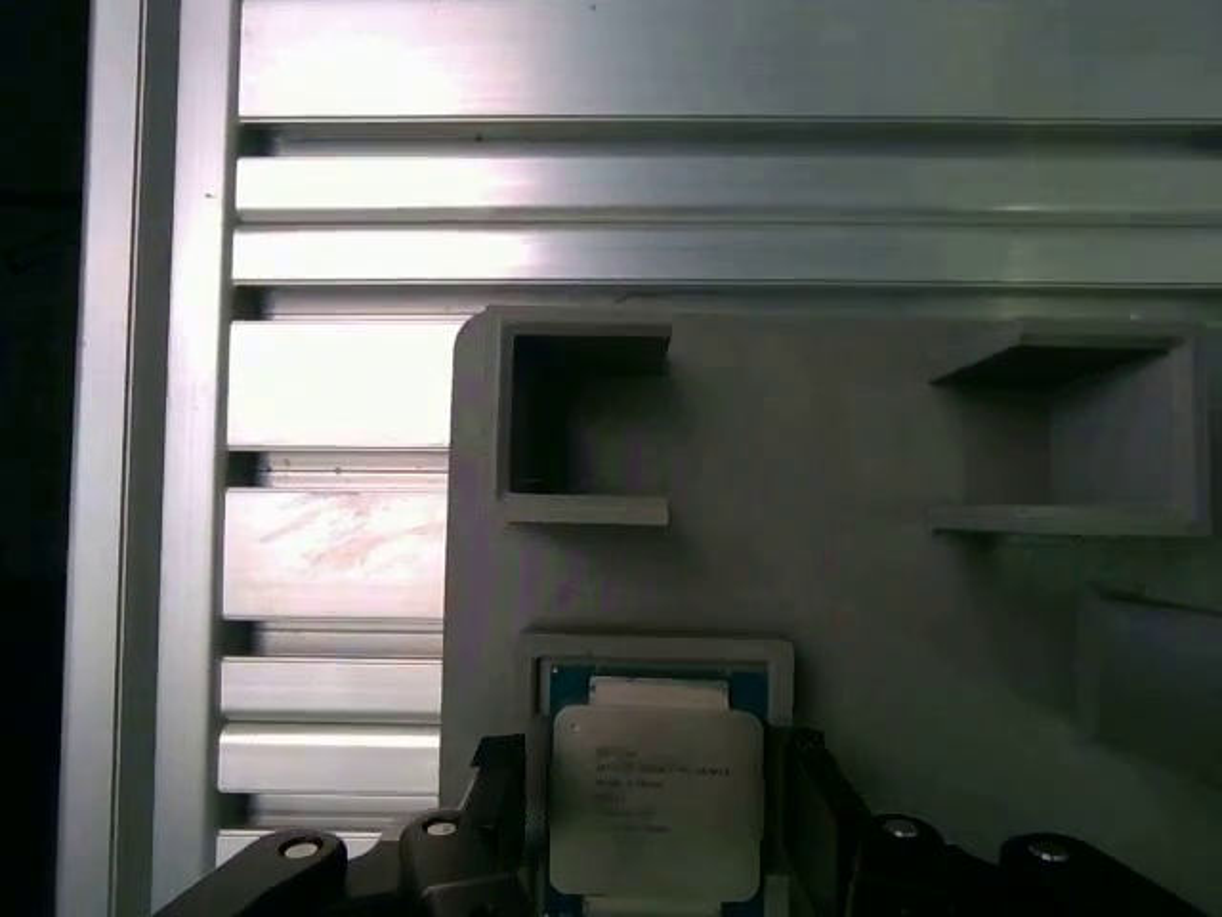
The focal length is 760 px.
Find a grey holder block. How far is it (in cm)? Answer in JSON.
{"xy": [1083, 421], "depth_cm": 15.4}
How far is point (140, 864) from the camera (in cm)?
17.4
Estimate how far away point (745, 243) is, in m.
0.180
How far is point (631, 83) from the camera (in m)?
0.181
